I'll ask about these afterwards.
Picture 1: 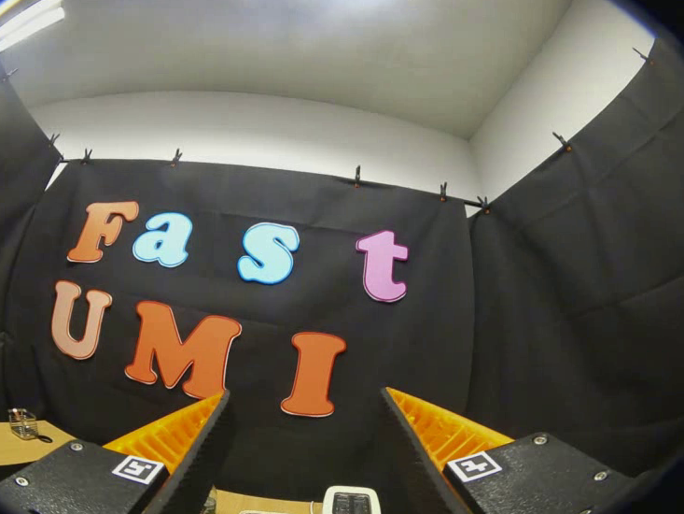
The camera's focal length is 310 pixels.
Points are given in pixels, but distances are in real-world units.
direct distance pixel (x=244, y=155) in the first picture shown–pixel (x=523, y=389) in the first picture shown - 2082 mm
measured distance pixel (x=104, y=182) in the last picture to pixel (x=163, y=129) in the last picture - 1348 mm
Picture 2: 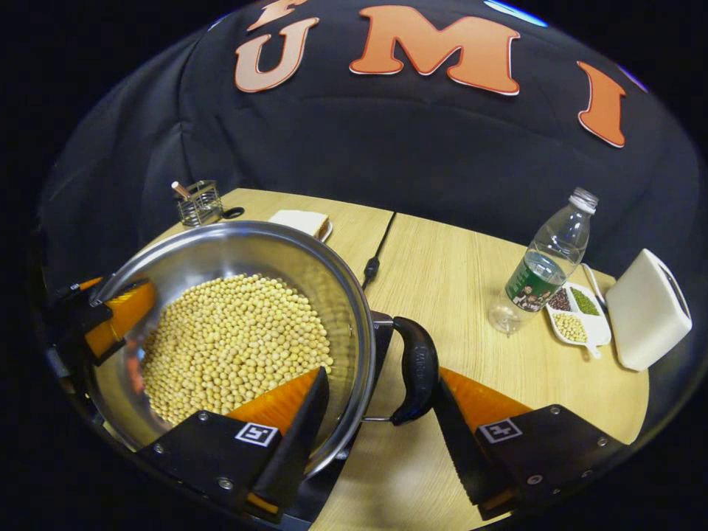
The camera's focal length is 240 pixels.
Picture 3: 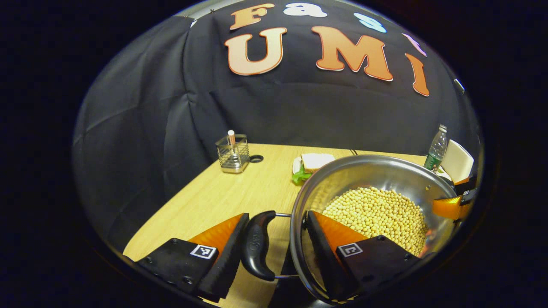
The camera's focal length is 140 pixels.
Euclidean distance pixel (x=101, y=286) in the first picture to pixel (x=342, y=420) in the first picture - 866 mm
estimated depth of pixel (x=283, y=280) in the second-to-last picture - 241 mm
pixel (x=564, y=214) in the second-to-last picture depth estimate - 160 mm
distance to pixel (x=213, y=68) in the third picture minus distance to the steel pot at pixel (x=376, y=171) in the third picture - 295 mm
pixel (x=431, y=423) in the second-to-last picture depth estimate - 182 mm
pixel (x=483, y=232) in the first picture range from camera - 999 mm
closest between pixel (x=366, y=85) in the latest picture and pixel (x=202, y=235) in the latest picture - pixel (x=202, y=235) in the latest picture
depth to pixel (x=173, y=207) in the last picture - 270 mm
